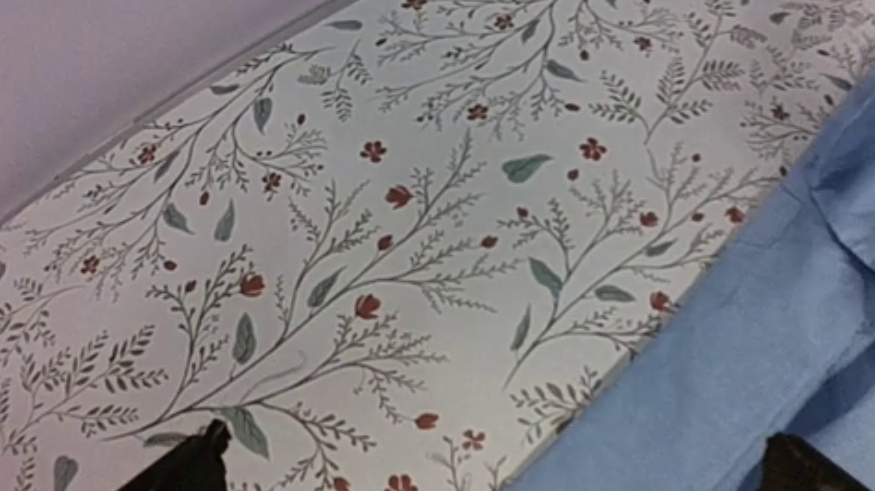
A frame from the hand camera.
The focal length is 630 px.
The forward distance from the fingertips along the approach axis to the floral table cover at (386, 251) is 24 centimeters.
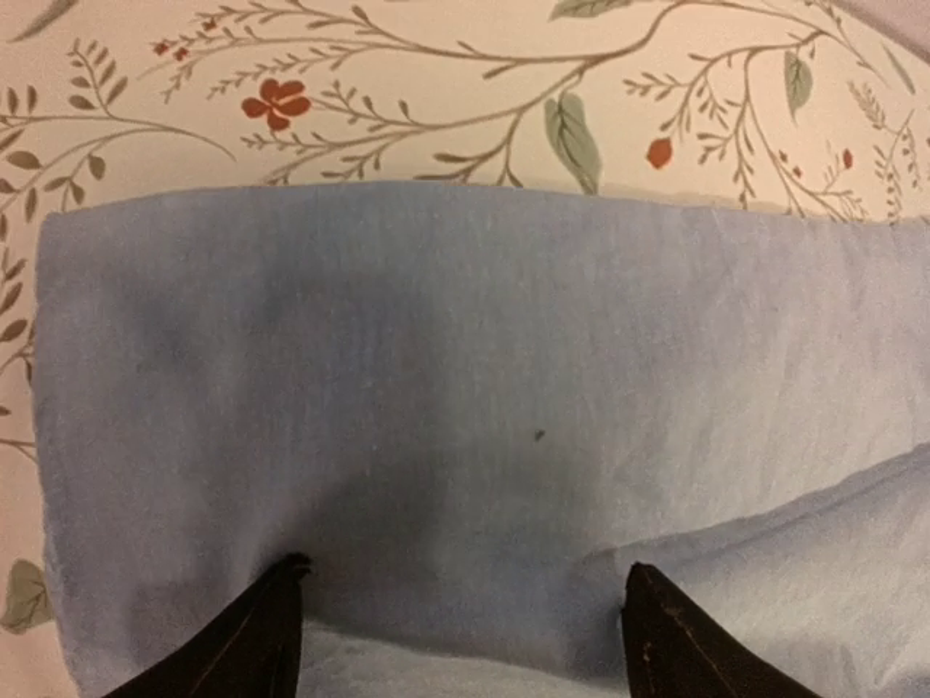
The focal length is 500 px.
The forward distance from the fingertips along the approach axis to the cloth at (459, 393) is 2 centimeters.
